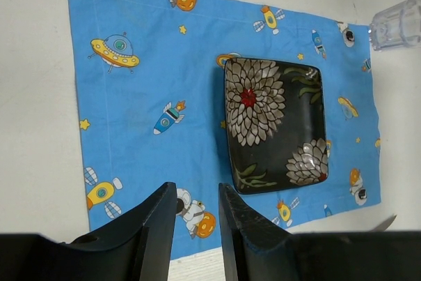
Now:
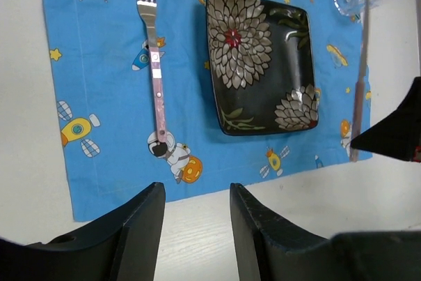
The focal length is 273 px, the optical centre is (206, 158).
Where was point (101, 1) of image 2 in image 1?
[128, 71]
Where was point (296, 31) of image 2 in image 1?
[308, 87]
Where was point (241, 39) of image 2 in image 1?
[256, 98]
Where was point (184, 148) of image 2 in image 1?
[199, 205]
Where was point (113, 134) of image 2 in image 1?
[134, 195]
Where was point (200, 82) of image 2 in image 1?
[216, 141]
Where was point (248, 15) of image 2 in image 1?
[264, 76]
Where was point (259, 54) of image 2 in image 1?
[273, 110]
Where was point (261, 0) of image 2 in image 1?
[276, 62]
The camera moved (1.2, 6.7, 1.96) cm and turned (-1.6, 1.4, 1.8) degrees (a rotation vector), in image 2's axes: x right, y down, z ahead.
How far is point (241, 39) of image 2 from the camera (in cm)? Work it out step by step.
In image 1: (256, 98)
Lens distortion: small
With the camera's turn undone = (256, 98) rotated by (1.6, -1.4, -1.8) degrees = (247, 89)
Shift in y = 89 - 39 = 50 px
Pixels from centre = 89 - 158 = -69 px
Depth = (focal length * move down - pixels from centre * move ahead) / shift = (273 * 6.7 - (-69) * 1.96) / 50 = (1829.1 - (-135.24)) / 50 = 1964.34 / 50 = 39.3 cm
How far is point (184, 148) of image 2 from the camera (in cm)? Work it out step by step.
In image 1: (199, 205)
Lens distortion: small
With the camera's turn undone = (199, 205) rotated by (1.6, -1.4, -1.8) degrees = (194, 198)
Shift in y = 198 - 148 = 50 px
Pixels from centre = 198 - 158 = 40 px
Depth = (focal length * move down - pixels from centre * move ahead) / shift = (273 * 6.7 - 40 * 1.96) / 50 = (1829.1 - 78.4) / 50 = 1750.7 / 50 = 35.0 cm
